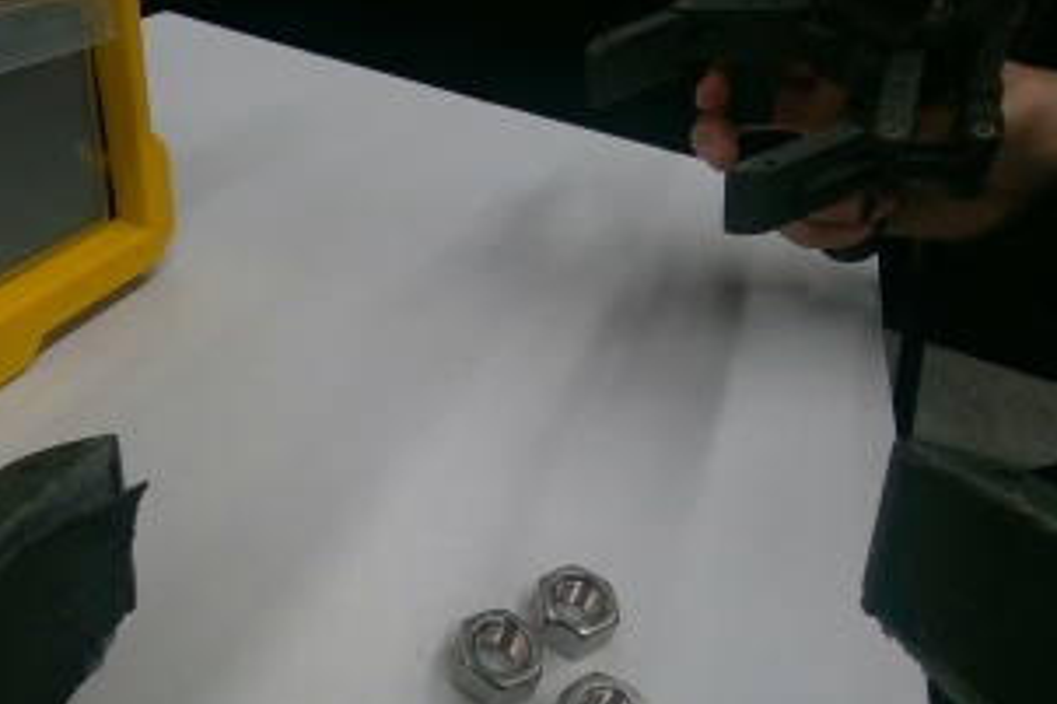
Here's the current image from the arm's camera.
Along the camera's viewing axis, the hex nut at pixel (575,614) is 8 inches out.
